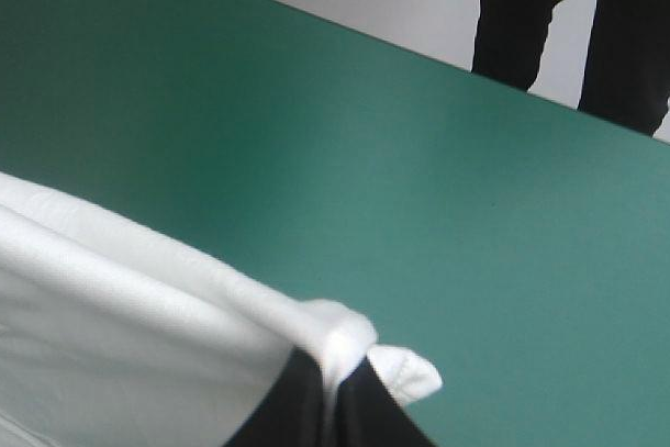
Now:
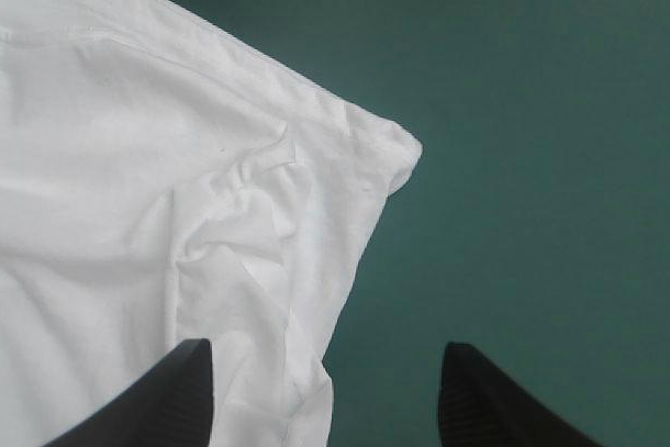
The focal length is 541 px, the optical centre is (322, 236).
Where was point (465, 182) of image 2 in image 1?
[480, 416]
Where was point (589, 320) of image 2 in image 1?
out of view
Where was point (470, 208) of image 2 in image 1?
[485, 437]
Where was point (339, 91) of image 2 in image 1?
[386, 340]
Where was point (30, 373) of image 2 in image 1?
out of view
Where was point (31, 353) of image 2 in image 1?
out of view
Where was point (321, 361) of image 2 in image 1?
out of view
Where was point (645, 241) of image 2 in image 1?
out of view
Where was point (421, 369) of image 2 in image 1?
out of view
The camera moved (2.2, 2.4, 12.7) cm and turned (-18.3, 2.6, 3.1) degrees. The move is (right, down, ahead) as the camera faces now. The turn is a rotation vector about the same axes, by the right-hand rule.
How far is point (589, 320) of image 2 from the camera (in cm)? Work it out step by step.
In image 1: out of view, so can't triangulate
Depth ≈ 31.7 cm
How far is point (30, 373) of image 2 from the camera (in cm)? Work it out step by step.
In image 1: out of view, so can't triangulate
Depth ≈ 27.6 cm
